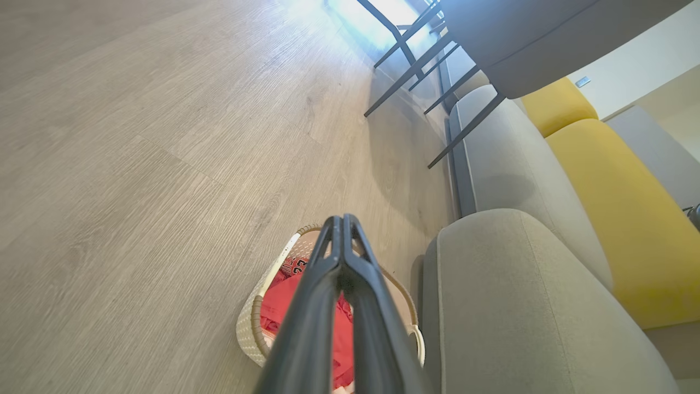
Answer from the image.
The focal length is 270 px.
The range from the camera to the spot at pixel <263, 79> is 0.82 meters.
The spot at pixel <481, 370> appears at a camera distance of 0.48 meters.
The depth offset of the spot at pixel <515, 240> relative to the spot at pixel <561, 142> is -1.07 meters.
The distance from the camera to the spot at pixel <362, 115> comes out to 1.08 meters.
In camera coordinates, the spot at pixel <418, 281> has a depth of 0.79 meters.
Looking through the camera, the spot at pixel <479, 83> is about 1.63 meters away.
